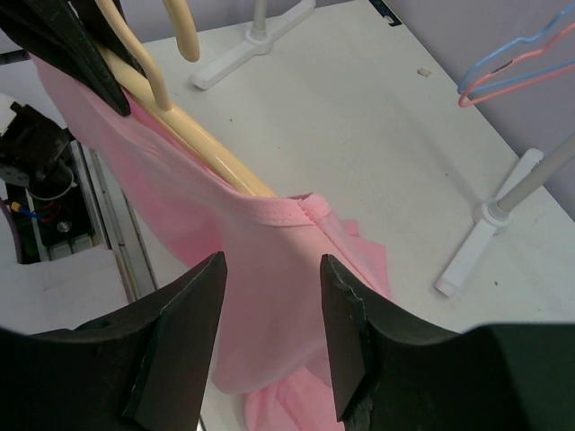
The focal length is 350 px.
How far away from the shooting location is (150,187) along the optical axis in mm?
246

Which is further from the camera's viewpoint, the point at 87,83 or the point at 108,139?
the point at 108,139

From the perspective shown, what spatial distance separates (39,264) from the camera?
496mm

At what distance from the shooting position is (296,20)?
0.776 metres

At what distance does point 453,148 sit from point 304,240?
0.611 meters

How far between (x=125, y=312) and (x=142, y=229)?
487 millimetres

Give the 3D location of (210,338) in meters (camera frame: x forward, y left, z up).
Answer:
(0.119, 0.026, -0.040)

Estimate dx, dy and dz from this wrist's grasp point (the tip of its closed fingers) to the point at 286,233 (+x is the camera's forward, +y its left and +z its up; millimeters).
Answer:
(21, -5, 11)

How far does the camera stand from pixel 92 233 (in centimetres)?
52.8

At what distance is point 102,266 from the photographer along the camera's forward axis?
0.505 metres

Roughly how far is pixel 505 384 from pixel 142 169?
23.7cm

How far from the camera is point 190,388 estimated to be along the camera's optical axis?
0.095 m

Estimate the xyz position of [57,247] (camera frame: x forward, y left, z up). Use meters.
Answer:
(0.511, 0.339, -0.039)

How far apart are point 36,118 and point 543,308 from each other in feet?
2.536

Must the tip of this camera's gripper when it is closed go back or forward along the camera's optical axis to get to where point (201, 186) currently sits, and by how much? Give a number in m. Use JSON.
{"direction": "forward", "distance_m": 0.041}

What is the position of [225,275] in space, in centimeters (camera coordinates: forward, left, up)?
(15.2, 2.7, -2.3)

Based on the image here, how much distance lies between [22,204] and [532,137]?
2.911 ft

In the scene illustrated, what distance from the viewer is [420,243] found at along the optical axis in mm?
575

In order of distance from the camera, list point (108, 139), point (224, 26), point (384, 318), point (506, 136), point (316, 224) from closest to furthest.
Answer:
point (384, 318) → point (316, 224) → point (108, 139) → point (506, 136) → point (224, 26)

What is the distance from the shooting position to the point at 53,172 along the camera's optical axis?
1.617 ft

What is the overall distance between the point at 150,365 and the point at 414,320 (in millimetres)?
57

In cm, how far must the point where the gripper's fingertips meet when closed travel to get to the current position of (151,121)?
10.6

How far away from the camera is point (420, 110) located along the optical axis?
0.709m

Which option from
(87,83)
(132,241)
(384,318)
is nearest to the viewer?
(384,318)

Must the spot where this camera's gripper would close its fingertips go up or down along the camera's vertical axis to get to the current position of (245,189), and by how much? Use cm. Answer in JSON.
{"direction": "up", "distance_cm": 3.2}

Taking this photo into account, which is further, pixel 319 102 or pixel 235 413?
pixel 319 102
